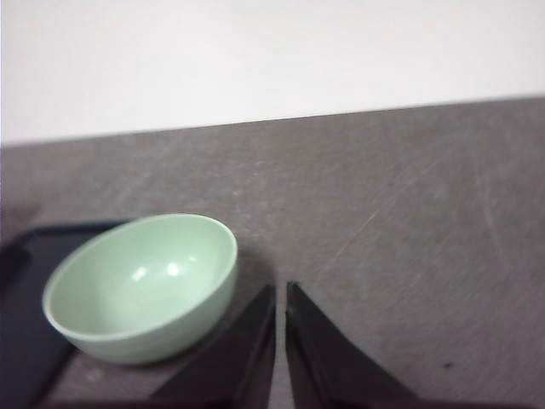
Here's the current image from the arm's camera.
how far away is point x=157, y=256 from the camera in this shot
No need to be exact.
35 cm.
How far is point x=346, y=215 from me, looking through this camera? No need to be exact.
41 cm.
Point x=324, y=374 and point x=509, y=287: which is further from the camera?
Point x=509, y=287.
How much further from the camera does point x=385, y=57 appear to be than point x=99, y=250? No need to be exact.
32 cm.
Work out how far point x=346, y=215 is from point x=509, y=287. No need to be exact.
16 cm.
